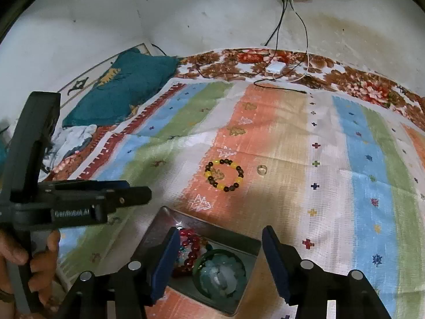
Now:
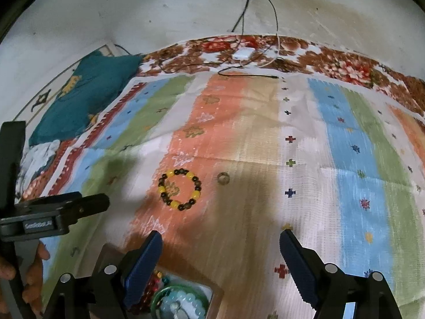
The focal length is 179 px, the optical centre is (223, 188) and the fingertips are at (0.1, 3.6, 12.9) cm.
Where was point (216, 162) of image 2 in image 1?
[255, 157]
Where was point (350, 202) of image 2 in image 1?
[362, 199]
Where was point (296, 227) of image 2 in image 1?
[319, 213]
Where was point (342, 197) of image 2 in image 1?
[356, 194]
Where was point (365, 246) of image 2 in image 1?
[374, 235]
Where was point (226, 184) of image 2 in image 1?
[264, 175]
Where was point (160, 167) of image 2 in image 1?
[206, 156]
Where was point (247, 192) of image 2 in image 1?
[281, 182]
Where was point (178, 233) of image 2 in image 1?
[222, 210]
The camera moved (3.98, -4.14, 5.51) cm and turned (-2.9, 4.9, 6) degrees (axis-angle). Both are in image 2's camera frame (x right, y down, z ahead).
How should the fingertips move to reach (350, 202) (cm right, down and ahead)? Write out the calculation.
In image 1: (362, 199)
Lens distortion: too large to triangulate
Depth by eye ~ 22.6 cm
Right of the camera ~ 19.7 cm
Down from the camera ~ 2.2 cm
From the fingertips = (right, down, depth) - fingertips = (19.7, 2.2, 22.6) - (0.1, 3.6, 12.9) = (19.6, -1.4, 9.7) cm
Between the fingers? no
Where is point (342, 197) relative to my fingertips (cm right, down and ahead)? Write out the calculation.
In image 1: (356, 194)
Lens distortion: too large to triangulate
Depth by eye ~ 23.3 cm
Right of the camera ~ 18.6 cm
Down from the camera ~ 1.4 cm
From the fingertips = (right, down, depth) - fingertips = (18.6, 1.4, 23.3) - (0.1, 3.6, 12.9) = (18.5, -2.2, 10.4) cm
Between the fingers? no
